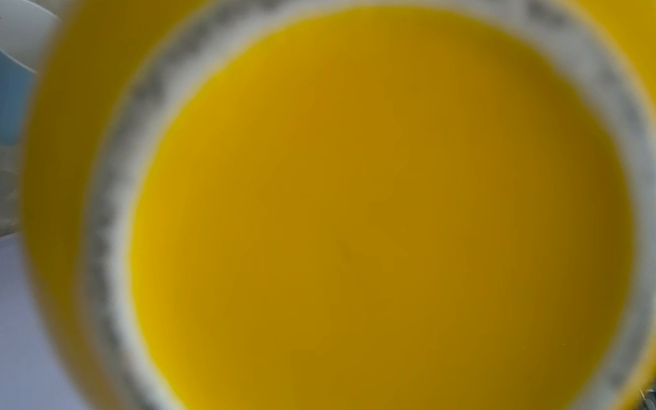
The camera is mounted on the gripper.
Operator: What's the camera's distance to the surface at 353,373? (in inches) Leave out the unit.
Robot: 1.9
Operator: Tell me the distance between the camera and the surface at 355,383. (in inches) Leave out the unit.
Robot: 1.9
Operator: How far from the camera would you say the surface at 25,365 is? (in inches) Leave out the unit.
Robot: 10.1
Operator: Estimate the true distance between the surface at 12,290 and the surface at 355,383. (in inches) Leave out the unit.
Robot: 13.3
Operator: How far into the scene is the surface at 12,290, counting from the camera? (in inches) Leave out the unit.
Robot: 10.7
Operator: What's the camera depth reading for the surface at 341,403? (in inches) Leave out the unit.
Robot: 1.9
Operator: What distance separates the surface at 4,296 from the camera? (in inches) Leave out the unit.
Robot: 10.5
